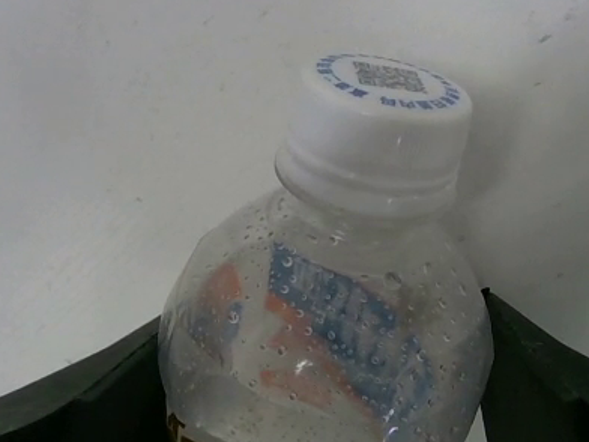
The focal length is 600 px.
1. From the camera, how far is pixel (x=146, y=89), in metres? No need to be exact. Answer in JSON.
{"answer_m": 0.17}
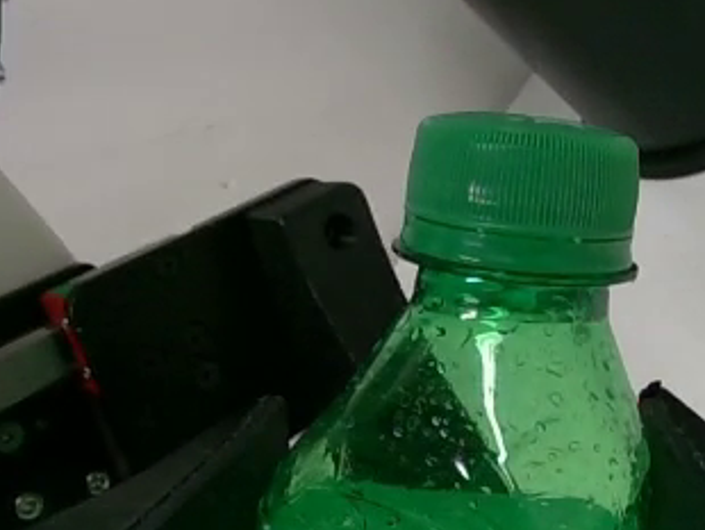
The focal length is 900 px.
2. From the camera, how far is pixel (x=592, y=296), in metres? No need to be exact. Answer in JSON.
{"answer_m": 0.11}
